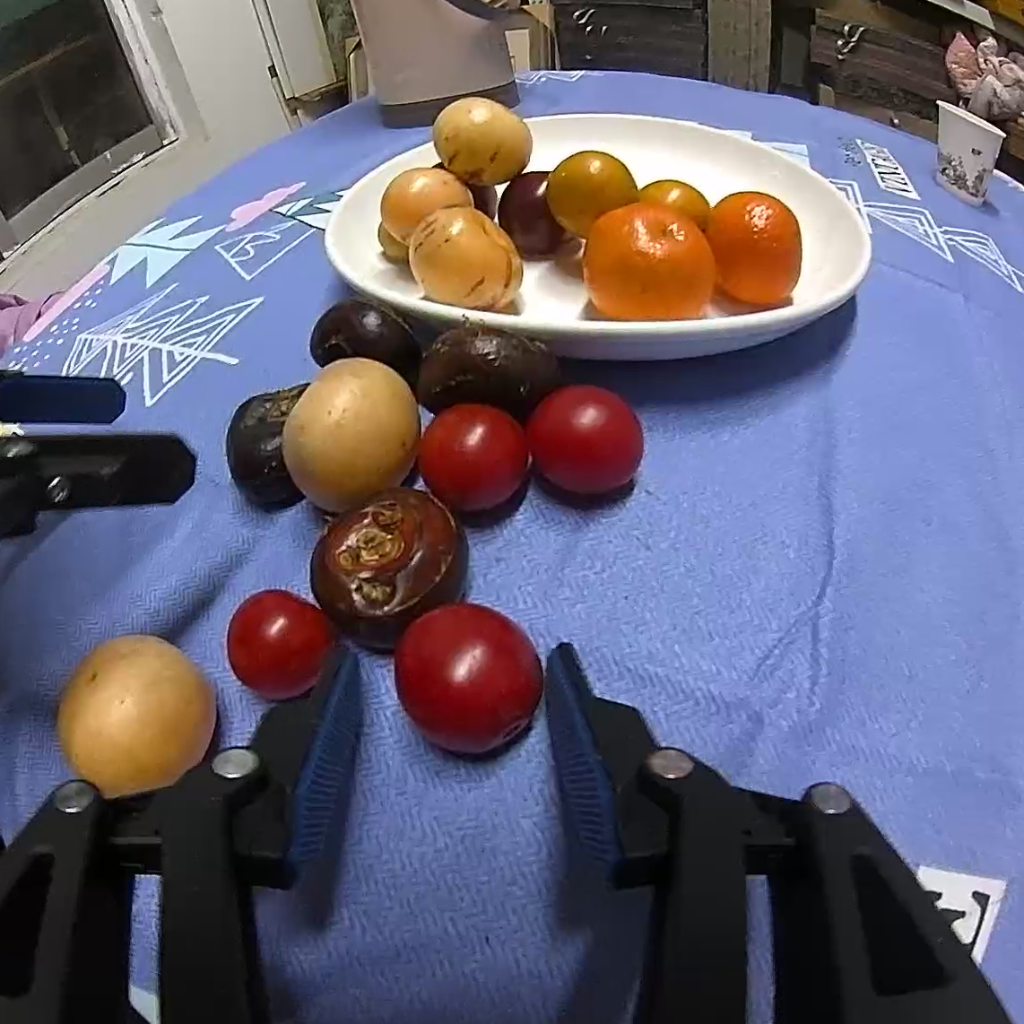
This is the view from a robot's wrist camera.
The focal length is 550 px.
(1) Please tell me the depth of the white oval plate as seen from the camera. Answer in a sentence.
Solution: It's about 18.6 cm away.
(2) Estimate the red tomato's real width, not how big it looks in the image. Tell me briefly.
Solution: Best guess: 3.0 cm.
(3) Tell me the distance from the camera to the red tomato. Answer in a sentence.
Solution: It's 10.5 cm away.
